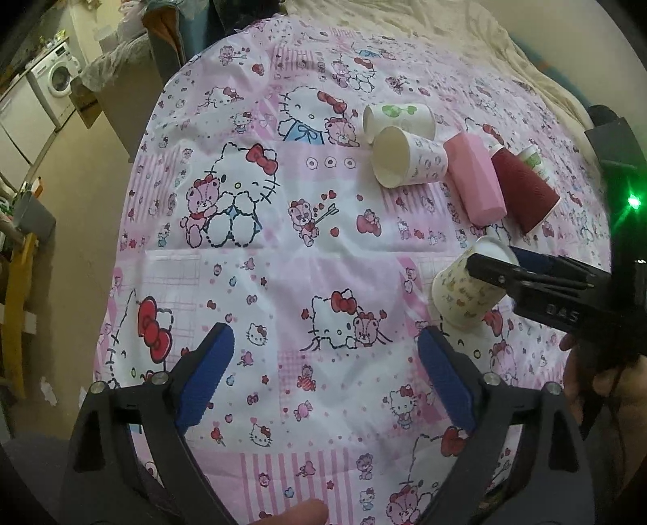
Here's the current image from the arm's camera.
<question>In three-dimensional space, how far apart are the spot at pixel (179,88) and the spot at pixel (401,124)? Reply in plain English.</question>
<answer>Measured in 3D, the distance from the spot at pixel (179,88) to the spot at pixel (401,124) is 337 mm.</answer>
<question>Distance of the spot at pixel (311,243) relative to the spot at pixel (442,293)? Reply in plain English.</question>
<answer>The estimated distance from the spot at pixel (311,243) to the spot at pixel (442,293) is 134 mm.</answer>
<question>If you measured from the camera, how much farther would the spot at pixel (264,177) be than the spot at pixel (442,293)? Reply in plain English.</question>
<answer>Depth-wise, the spot at pixel (264,177) exceeds the spot at pixel (442,293) by 38 mm.</answer>
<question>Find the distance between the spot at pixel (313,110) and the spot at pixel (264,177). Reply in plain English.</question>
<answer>The straight-line distance between the spot at pixel (313,110) and the spot at pixel (264,177) is 143 mm.</answer>
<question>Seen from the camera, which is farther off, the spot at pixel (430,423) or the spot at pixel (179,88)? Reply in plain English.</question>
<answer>For the spot at pixel (430,423) versus the spot at pixel (179,88), the deeper object is the spot at pixel (179,88).</answer>
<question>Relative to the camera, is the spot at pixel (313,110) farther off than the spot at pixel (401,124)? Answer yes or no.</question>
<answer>yes</answer>
